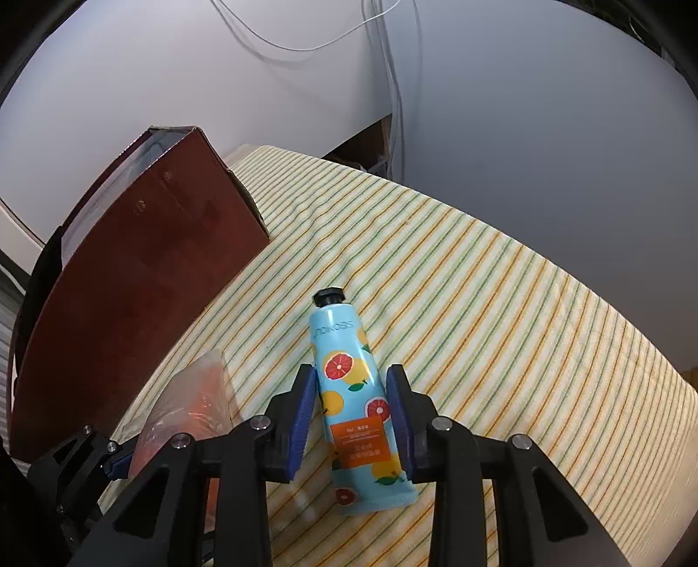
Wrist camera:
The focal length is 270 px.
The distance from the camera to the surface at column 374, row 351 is 12.5 cm.
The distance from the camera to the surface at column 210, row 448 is 6.7 cm.
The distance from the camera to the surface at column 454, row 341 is 12.0 cm.
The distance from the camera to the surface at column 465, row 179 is 48.2 cm.
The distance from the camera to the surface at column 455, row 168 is 48.0 cm.
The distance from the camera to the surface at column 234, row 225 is 14.1 cm.
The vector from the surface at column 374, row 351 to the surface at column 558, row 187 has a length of 46.7 cm.
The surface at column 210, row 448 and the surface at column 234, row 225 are 11.8 cm apart.
